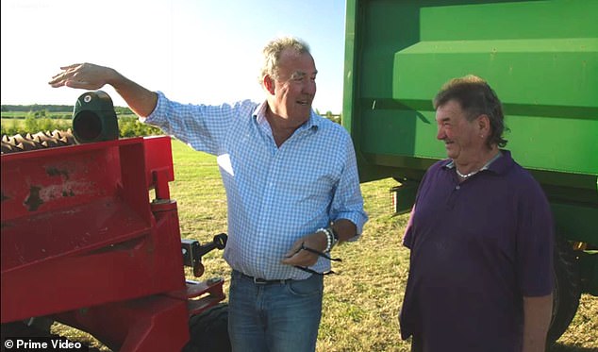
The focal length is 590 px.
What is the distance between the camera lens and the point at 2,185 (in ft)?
5.81

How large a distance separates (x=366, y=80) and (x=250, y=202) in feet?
5.49

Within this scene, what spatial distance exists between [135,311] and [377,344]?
1975 mm

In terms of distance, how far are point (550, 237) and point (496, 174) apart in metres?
0.26

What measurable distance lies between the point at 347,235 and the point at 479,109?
0.67 meters

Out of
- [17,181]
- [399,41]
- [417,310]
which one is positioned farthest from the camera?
[399,41]

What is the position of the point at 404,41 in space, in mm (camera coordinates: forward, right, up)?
(3465, 616, 791)

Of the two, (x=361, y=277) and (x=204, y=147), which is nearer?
(x=204, y=147)

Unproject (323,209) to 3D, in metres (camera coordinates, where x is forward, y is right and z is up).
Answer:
(2.27, 0.10, -0.13)

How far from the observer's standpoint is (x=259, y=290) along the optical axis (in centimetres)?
225

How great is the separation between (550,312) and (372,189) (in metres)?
8.56

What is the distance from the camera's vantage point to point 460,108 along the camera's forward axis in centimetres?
198

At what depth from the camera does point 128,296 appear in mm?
2154

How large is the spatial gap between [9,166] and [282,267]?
0.98 metres

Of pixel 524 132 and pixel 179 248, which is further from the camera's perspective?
pixel 524 132

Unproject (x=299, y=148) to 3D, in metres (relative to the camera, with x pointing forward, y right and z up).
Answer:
(2.22, 0.00, 0.10)

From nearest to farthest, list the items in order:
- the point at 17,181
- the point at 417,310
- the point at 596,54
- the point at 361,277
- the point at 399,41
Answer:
the point at 17,181, the point at 417,310, the point at 596,54, the point at 399,41, the point at 361,277

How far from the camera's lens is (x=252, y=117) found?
230cm

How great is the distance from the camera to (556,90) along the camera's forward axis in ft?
9.62

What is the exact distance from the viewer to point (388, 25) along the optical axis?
11.6ft

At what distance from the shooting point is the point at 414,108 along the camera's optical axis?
343cm

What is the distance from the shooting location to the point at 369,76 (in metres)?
3.60

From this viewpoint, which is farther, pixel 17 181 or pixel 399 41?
pixel 399 41
